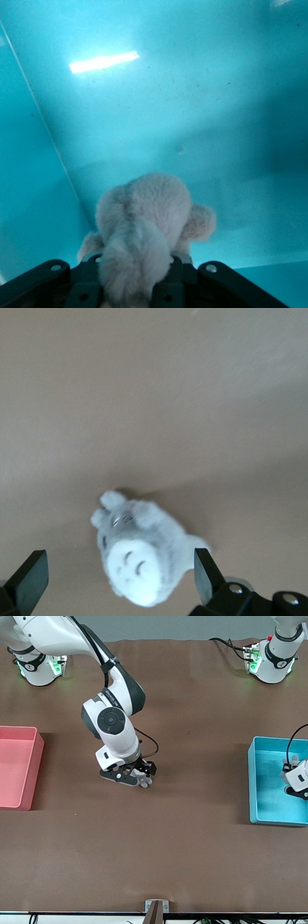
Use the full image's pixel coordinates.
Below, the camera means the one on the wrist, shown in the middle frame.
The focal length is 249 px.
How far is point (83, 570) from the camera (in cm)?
27.7
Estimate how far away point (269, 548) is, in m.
0.256
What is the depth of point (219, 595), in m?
0.100
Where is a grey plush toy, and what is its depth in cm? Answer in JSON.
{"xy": [136, 554], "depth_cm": 21.0}
